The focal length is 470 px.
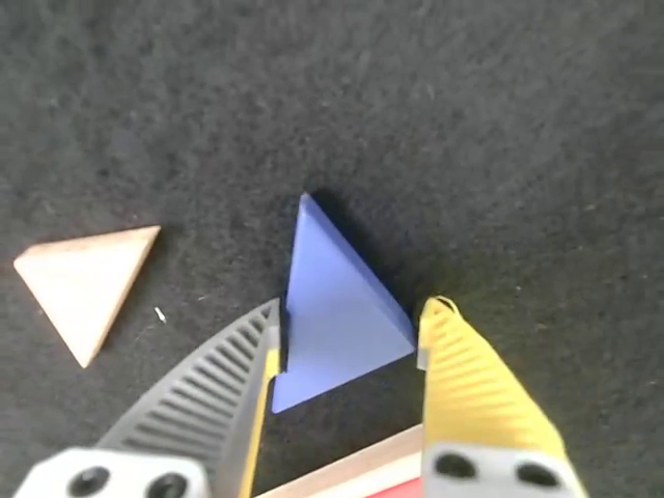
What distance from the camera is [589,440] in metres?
0.127

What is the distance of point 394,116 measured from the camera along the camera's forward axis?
8.6cm

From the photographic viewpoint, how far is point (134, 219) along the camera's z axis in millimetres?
104

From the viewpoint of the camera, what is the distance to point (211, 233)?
0.342ft

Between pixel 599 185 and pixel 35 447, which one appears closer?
pixel 599 185

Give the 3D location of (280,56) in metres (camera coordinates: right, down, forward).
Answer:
(-0.007, -0.033, 0.083)

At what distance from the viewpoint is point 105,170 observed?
9.9 cm

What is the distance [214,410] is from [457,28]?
7.9 cm

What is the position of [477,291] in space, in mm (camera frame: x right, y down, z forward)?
(35, 11, 105)

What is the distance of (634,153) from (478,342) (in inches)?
1.87

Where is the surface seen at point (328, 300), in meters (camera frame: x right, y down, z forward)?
(0.002, 0.013, 0.103)

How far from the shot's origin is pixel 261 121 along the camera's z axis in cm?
9.0

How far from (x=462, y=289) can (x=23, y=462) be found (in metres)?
0.160

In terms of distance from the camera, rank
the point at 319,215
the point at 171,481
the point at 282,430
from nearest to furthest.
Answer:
1. the point at 171,481
2. the point at 319,215
3. the point at 282,430

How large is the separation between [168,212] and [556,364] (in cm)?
9.7

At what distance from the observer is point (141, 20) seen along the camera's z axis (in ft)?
0.270

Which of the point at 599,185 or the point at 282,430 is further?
the point at 282,430

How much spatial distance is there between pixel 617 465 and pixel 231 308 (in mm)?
115

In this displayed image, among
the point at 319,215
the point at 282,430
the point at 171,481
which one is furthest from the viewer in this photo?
the point at 282,430

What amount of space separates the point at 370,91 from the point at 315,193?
23 mm

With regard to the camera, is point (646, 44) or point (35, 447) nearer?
point (646, 44)

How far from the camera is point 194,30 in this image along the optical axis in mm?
82

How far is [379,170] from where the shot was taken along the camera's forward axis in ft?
0.303
